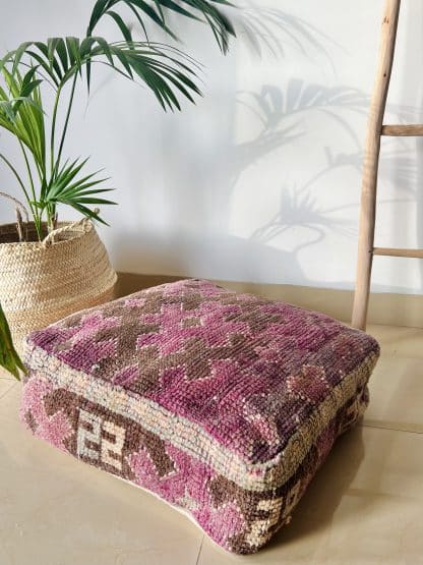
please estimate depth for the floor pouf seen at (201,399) About 213.6 cm.
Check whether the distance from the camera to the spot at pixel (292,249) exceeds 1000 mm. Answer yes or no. Yes
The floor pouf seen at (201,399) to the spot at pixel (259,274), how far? Around 109.0 cm.
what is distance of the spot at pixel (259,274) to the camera Estimated at 317.7 cm.
